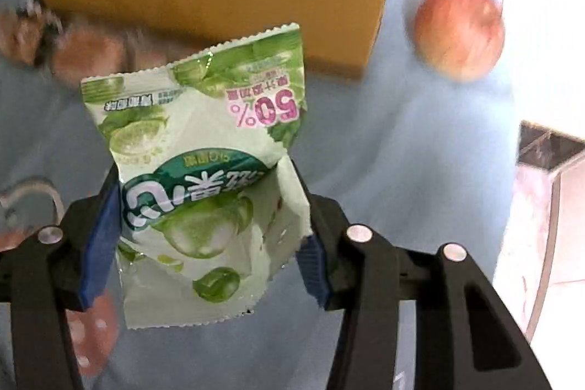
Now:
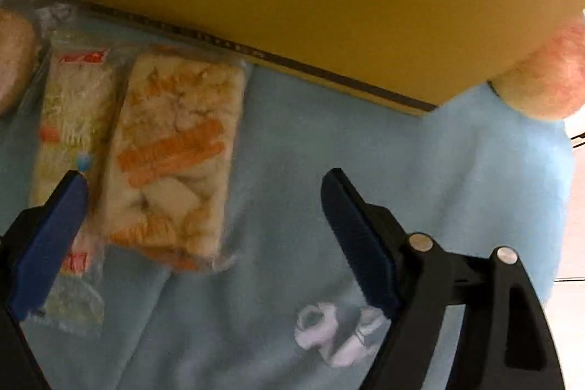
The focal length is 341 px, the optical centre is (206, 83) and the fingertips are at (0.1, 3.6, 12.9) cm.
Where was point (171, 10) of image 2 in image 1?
[201, 28]
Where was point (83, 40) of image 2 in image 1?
[152, 49]
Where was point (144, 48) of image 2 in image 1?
[187, 50]
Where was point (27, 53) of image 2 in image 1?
[120, 58]
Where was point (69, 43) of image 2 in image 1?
[145, 52]
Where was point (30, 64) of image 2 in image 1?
[122, 64]
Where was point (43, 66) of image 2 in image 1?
[131, 64]
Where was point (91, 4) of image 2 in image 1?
[155, 28]
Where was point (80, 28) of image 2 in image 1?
[150, 43]
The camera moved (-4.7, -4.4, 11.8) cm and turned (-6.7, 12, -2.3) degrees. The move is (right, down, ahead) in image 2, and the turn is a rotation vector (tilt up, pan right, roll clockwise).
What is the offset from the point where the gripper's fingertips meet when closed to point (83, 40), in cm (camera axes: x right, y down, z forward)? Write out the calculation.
In image 1: (152, 49)
Lens distortion: small
Without the rotation = (152, 49) rotated by (6.7, -12, 2.3) degrees = (76, 1)
Disparity in y = 1 − 40 = -39 px
Pixels from centre = 1 − 83 = -82 px
Depth = (focal length × move down − pixels from centre × move ahead) / disparity = (341 × (-4.4) − (-82) × 11.8) / (-39) = (-1500.4 − (-967.6)) / (-39) = -532.8 / (-39) = 13.7 cm
Right of the camera ≈ -5.2 cm
Down from the camera ≈ -1.8 cm
From the fingertips = (right, down, depth) − fingertips = (-5.2, -1.8, 13.7) − (0.1, 3.6, 12.9) = (-5.3, -5.4, 0.8) cm
Between the fingers? no
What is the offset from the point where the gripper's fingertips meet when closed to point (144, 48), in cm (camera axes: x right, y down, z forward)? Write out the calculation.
In image 1: (187, 50)
Lens distortion: small
Without the rotation = (187, 50) rotated by (6.7, -12, 2.3) degrees = (115, 5)
Disparity in y = 5 − 48 = -43 px
Pixels from centre = 5 − 83 = -78 px
Depth = (focal length × move down − pixels from centre × move ahead) / disparity = (341 × (-4.4) − (-78) × 11.8) / (-43) = (-1500.4 − (-920.4)) / (-43) = -580 / (-43) = 13.5 cm
Right of the camera = (x − centre x) × depth / focal length = (144 − 206) × 13.5 / 341 = -2.5 cm
Down from the camera = (y − centre y) × depth / focal length = (48 − 83) × 13.5 / 341 = -1.4 cm
From the fingertips = (right, down, depth) − fingertips = (-2.5, -1.4, 13.5) − (0.1, 3.6, 12.9) = (-2.6, -5.0, 0.6) cm
Between the fingers? no
